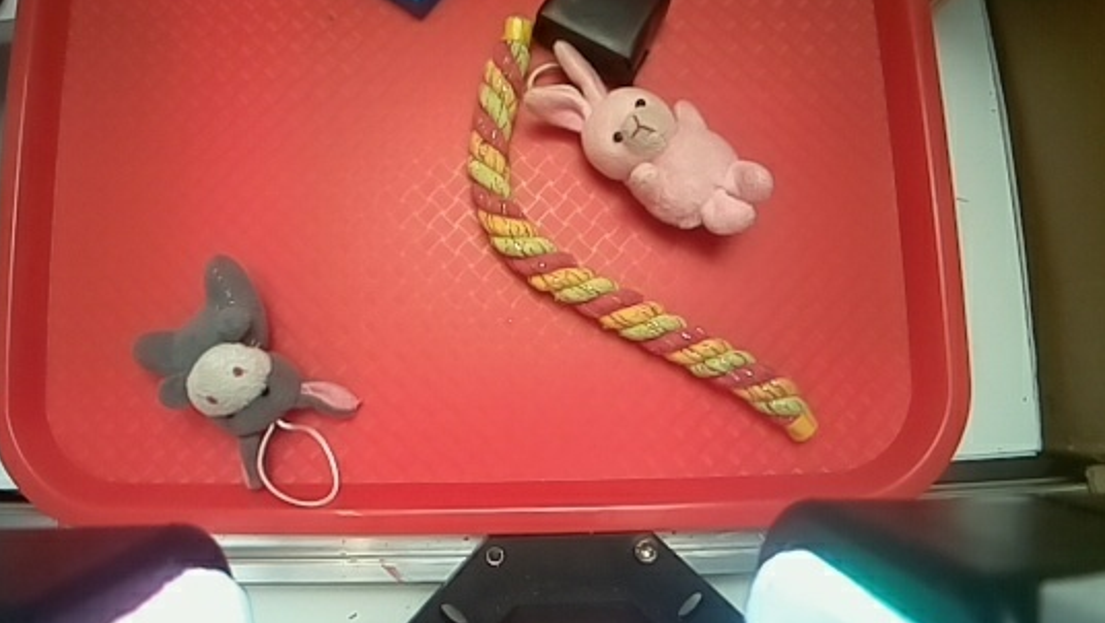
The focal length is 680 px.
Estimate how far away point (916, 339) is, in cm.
29.0
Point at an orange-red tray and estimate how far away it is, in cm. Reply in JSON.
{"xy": [718, 456], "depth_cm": 28.9}
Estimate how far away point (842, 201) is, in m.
0.300
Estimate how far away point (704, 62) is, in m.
0.306
